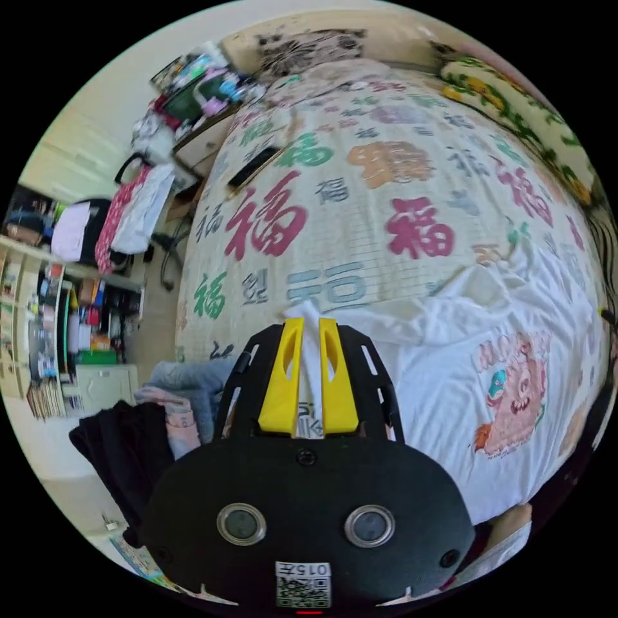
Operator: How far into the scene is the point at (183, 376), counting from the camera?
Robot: 0.236 m or so.
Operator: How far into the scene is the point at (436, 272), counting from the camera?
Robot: 0.230 m or so.
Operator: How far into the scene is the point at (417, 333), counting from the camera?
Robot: 0.230 m or so.
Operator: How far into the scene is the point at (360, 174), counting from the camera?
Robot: 0.287 m or so.
